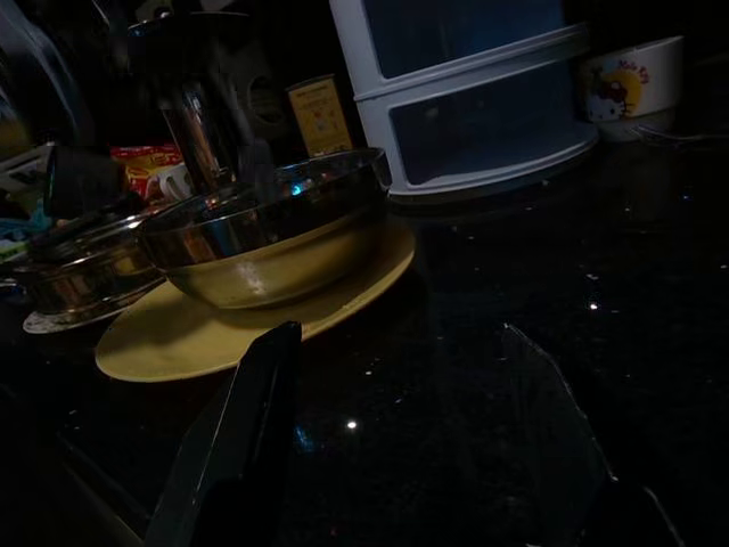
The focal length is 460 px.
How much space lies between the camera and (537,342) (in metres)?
0.094

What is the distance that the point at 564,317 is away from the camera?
0.682ft

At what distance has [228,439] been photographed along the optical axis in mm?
70

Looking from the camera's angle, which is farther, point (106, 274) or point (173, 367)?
point (106, 274)

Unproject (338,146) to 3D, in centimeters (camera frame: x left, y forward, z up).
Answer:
(3.6, 66.4, 16.7)

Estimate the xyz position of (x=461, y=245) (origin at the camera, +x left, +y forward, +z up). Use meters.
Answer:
(-0.068, 0.321, 0.012)

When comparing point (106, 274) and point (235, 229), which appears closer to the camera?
point (235, 229)

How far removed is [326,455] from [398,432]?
0.028 meters

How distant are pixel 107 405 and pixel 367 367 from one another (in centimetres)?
15.1

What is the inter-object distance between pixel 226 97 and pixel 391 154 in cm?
27.3

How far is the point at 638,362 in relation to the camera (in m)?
0.168

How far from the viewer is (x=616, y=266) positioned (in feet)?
0.777

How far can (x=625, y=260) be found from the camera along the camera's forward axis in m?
0.241

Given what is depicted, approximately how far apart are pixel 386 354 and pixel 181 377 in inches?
3.71

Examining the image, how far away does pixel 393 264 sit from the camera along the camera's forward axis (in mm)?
264

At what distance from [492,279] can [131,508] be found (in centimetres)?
20.2

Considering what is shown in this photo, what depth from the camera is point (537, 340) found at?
0.095 meters

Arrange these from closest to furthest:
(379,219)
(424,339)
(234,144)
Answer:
(424,339)
(379,219)
(234,144)

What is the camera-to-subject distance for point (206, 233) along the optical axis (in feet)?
0.777

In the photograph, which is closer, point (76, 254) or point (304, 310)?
point (304, 310)

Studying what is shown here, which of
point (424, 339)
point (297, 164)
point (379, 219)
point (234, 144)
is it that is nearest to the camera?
point (424, 339)

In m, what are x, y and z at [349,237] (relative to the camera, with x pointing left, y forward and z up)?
(0.008, 0.258, 0.014)

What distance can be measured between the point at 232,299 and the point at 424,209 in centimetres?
22.6
